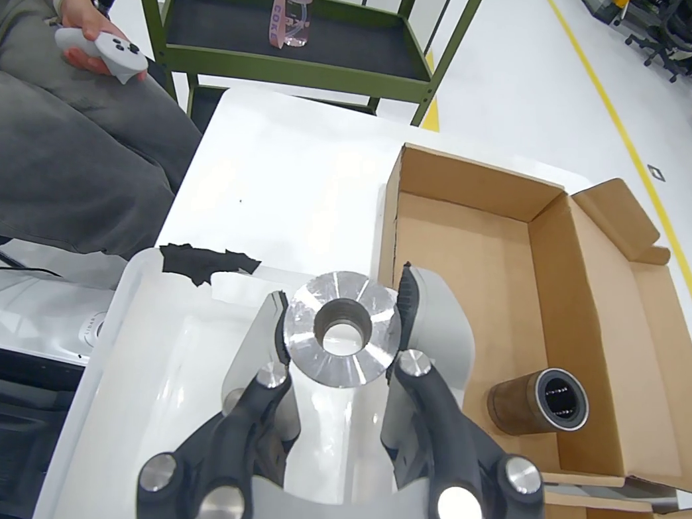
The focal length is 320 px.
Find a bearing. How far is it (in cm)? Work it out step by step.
Position in the image: (533, 403)
Edge pixels: (486, 405), (586, 398)
Apparent span = √((586 - 486)² + (405 - 398)²) = 100 px
Real span ≈ 8.6 cm
Distance = focal length × real span / apparent span = 320 × 8.6 / 100 = 27.5 cm
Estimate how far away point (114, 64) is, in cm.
41.8
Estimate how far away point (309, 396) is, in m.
0.29
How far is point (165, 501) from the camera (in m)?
0.07
